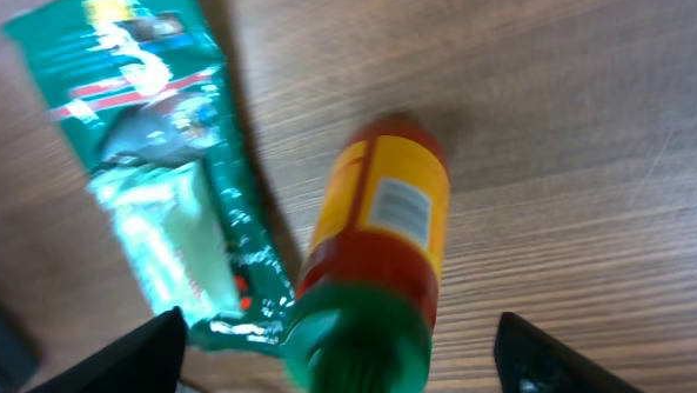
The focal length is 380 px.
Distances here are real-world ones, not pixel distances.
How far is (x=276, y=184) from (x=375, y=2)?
12.9cm

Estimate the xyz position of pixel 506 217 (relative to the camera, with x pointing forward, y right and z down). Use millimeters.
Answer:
(240, 98, 13)

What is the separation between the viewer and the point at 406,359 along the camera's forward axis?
0.321 feet

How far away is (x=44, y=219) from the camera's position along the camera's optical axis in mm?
319

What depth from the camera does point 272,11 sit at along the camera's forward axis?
0.210 metres

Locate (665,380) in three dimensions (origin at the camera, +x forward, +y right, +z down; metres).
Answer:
(0.276, 0.224, 0.130)

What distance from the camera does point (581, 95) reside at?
20.1 cm

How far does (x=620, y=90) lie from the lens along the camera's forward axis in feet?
0.646

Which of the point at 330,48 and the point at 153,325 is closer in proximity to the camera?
the point at 153,325

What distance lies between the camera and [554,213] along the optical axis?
0.233 m

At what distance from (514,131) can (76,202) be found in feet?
1.080

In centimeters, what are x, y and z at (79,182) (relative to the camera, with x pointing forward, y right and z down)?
(29.3, -21.3, -1.1)

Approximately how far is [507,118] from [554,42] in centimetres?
4.3

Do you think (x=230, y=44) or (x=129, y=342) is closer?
(x=129, y=342)

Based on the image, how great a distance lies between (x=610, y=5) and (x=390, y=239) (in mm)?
165

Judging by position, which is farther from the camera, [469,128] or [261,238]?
[261,238]

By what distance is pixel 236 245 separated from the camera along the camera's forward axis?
27.3 cm

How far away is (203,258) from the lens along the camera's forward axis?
0.839 feet

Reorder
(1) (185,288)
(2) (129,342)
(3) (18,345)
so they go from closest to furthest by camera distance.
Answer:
(2) (129,342)
(1) (185,288)
(3) (18,345)

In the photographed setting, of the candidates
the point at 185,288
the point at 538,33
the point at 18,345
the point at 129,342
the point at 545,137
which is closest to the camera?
the point at 129,342

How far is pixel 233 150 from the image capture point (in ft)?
0.785

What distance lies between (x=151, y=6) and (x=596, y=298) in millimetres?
324

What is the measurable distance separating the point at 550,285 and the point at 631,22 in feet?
0.526
